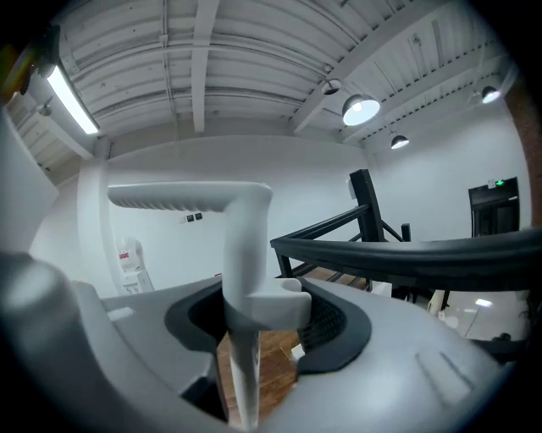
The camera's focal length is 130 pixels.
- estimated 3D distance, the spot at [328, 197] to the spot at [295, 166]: 104cm
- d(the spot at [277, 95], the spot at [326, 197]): 226cm
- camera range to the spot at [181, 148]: 167cm
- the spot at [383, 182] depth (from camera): 380cm
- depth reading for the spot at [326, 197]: 272cm
